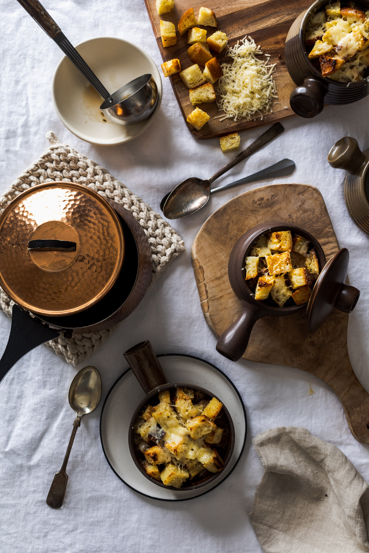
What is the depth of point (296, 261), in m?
1.004
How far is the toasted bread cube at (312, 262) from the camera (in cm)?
99.8
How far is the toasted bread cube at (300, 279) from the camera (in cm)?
98.3
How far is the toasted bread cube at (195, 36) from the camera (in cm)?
105.2
